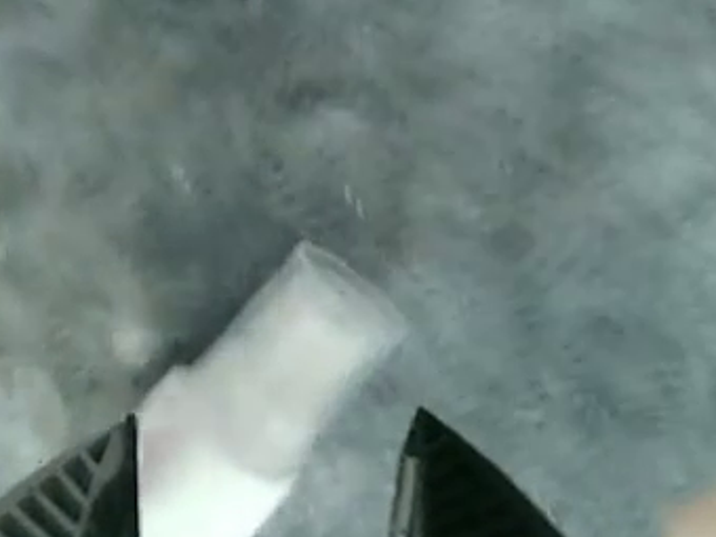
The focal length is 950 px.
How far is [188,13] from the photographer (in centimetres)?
12.0

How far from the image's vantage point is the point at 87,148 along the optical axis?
0.124m

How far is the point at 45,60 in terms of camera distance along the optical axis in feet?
0.387

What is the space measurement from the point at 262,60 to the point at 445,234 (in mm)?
37

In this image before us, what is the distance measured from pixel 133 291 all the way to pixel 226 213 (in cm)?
1.8

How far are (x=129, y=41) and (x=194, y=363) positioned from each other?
4.8cm

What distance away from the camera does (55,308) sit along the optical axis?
13.2 centimetres

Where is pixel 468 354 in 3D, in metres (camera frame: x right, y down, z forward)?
(0.017, 0.014, 0.153)

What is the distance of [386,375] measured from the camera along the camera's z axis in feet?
0.497

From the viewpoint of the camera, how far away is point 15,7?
11.5 cm

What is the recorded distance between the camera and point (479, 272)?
0.146 metres

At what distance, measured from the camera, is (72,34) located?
0.386ft

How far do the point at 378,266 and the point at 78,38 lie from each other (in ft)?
0.173

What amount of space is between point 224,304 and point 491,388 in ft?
0.156

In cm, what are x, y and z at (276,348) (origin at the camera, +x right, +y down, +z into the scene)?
(-1.1, 1.1, 13.4)

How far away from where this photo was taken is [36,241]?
4.99 inches

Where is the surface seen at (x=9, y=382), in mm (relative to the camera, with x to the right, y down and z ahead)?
(-51, 17, 134)

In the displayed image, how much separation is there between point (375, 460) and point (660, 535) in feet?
0.197
